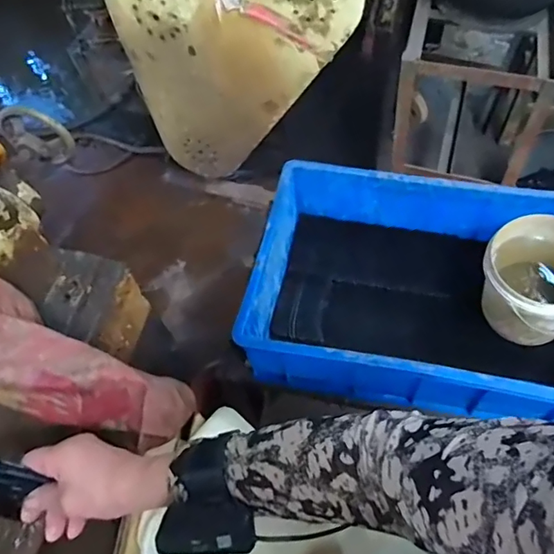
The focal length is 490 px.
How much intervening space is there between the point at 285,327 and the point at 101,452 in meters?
0.39

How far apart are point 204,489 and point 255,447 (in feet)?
0.19

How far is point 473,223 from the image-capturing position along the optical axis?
2.725 feet

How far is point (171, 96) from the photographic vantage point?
1342 mm

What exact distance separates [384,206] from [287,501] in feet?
1.93

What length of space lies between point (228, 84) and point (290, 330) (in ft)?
2.45

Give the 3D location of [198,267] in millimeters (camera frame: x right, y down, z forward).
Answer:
(-283, -39, 1830)

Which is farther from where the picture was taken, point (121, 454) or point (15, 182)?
point (15, 182)

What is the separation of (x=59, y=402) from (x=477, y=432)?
0.43 metres

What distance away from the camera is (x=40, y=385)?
1.716 ft

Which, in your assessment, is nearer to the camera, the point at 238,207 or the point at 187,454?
the point at 187,454

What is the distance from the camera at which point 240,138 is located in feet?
4.60

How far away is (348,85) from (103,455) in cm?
106.6

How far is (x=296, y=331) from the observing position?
31.40 inches

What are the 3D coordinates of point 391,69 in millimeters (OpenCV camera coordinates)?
(298, -536, 1212)

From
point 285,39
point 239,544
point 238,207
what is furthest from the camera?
point 238,207

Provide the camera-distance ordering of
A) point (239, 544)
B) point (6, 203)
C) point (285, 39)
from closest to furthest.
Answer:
1. point (239, 544)
2. point (6, 203)
3. point (285, 39)

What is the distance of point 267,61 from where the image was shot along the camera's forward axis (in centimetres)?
114.8

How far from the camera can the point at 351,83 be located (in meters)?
1.23

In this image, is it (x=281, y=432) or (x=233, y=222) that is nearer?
(x=281, y=432)

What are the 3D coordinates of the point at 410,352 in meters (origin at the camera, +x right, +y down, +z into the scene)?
(0.223, 0.125, 0.793)

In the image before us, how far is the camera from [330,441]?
360 millimetres

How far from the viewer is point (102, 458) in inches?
17.89
